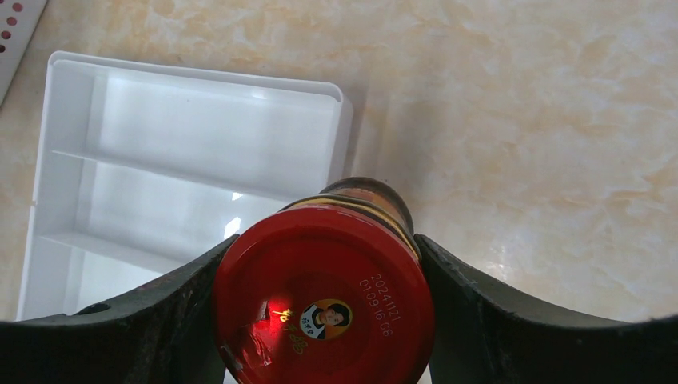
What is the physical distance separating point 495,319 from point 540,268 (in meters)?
0.210

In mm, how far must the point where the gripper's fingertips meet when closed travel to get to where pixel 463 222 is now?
148

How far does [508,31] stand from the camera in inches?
9.81

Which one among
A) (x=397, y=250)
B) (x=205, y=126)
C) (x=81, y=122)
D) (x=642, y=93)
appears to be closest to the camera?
(x=397, y=250)

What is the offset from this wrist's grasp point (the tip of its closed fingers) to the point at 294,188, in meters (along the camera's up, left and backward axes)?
(0.025, 0.033, -0.140)

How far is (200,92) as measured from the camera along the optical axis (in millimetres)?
309

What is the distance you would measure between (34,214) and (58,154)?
0.058 meters

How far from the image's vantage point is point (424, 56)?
264 mm

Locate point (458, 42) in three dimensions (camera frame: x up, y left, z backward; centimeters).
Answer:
(11.4, -8.9, -25.8)

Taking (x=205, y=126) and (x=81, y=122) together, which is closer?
(x=205, y=126)

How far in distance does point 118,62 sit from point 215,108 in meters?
0.087

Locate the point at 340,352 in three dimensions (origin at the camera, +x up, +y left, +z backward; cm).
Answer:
(-4.5, 0.0, -9.8)

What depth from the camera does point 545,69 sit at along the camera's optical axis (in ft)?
0.800

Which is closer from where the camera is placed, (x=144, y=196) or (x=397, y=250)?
(x=397, y=250)

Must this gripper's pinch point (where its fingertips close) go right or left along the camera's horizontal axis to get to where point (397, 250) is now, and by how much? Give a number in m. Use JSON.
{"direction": "right", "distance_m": 0.020}

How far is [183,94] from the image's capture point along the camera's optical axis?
0.313 m

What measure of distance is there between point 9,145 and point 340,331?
0.457 m

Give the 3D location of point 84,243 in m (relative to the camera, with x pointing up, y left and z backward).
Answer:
(-0.047, 0.244, -0.327)

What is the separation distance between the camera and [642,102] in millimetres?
231

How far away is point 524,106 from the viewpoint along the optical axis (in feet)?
0.813

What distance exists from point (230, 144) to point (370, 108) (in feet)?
0.411

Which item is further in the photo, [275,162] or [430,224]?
[275,162]

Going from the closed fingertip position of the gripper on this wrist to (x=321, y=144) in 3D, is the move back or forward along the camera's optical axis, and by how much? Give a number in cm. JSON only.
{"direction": "forward", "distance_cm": 13.3}

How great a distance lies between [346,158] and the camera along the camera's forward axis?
281 millimetres

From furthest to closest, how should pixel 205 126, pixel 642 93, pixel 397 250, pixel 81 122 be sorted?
pixel 81 122, pixel 205 126, pixel 642 93, pixel 397 250

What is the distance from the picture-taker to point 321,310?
0.098m

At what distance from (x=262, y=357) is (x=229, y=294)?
0.021 meters
